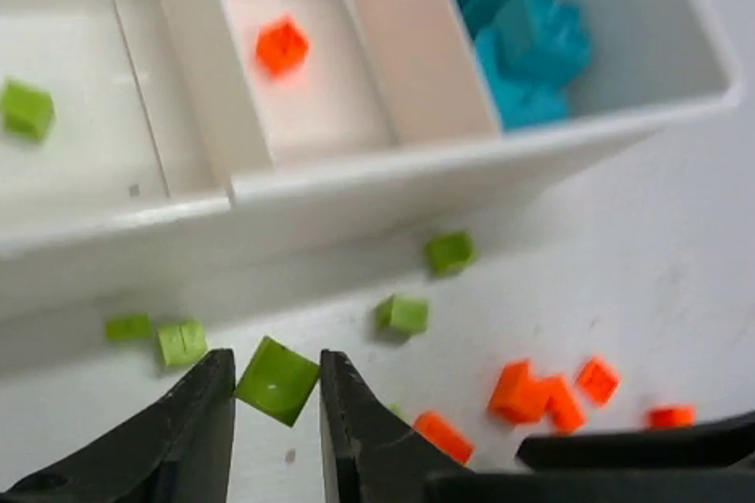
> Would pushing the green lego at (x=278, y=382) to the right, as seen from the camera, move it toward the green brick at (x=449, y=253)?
Yes
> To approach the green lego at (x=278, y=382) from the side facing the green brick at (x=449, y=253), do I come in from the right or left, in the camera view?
Right
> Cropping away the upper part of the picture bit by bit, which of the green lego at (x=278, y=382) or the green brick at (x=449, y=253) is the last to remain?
The green lego
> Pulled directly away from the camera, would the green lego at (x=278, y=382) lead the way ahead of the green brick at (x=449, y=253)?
No
